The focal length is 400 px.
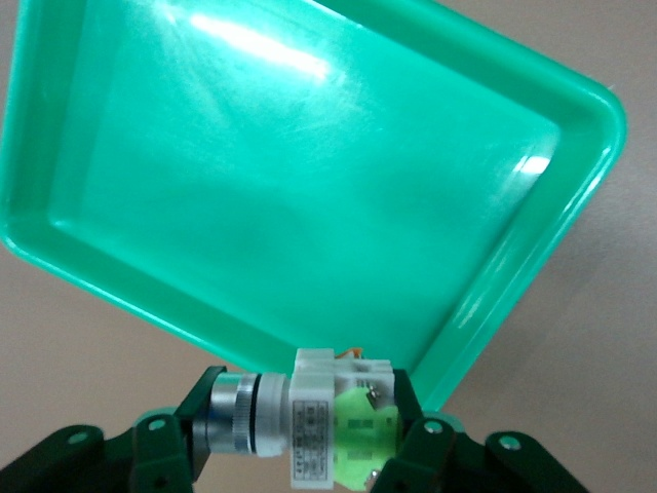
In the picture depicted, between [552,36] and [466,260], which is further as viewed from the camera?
[466,260]

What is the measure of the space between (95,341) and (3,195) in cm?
12.8

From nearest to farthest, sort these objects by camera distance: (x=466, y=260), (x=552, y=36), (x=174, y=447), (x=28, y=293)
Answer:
(x=174, y=447) < (x=552, y=36) < (x=466, y=260) < (x=28, y=293)

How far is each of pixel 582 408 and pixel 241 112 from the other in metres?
0.31

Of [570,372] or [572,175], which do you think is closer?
[572,175]

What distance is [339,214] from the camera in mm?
262

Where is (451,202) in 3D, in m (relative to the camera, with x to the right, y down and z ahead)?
(0.075, -0.030, 0.250)

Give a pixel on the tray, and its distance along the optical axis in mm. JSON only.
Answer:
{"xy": [257, 185], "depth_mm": 264}

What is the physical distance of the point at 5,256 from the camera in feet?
1.01

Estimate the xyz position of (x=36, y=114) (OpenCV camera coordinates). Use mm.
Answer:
(-191, -88, 255)

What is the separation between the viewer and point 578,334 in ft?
0.88

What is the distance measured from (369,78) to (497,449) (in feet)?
0.67

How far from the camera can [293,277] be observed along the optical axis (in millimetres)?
281

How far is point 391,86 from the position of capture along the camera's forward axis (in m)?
0.23

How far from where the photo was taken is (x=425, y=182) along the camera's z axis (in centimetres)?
24.8

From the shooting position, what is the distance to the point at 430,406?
271 mm

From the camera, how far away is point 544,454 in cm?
10.0

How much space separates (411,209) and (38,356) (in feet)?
1.10
